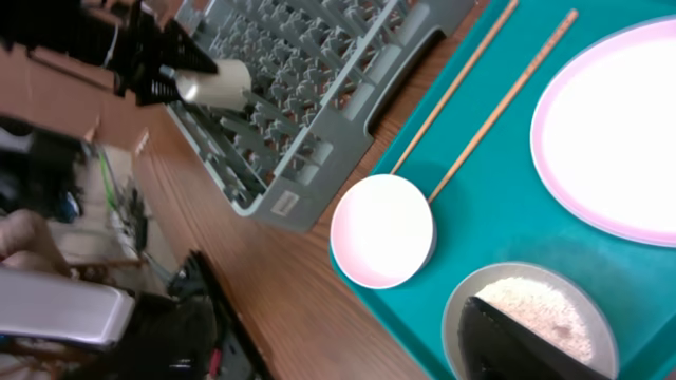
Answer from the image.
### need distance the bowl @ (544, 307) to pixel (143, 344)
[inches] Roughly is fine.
13 inches or so.

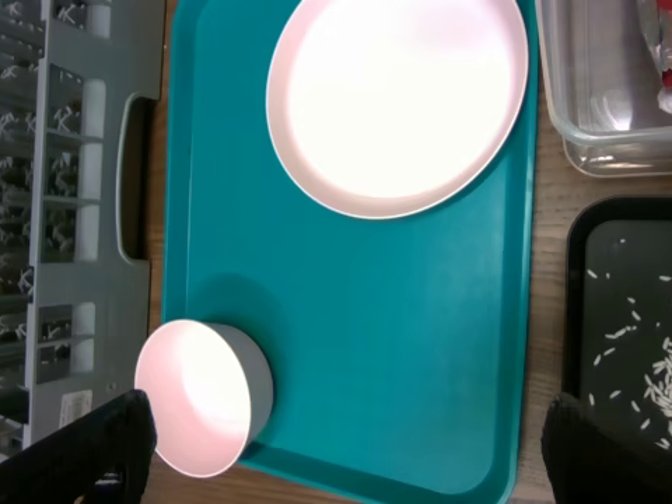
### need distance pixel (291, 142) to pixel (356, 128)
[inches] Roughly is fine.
2 inches or so.

